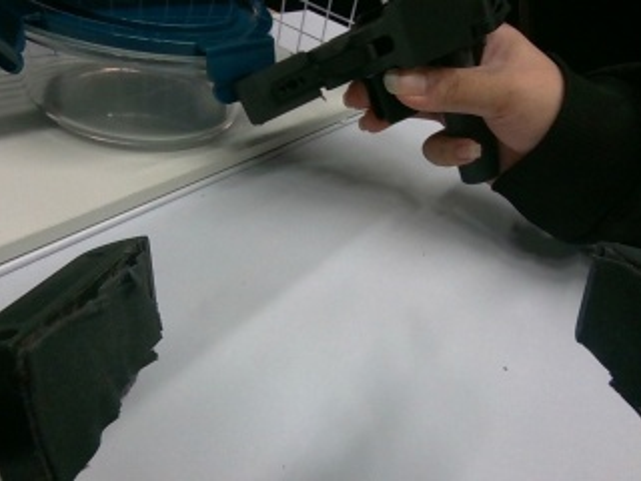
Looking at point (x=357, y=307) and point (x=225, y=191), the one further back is point (x=225, y=191).
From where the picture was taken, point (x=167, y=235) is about 22 centimeters away.
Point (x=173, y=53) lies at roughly 20 centimeters from the camera.
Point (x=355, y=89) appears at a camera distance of 24 centimeters.
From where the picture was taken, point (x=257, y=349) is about 19 centimeters away.
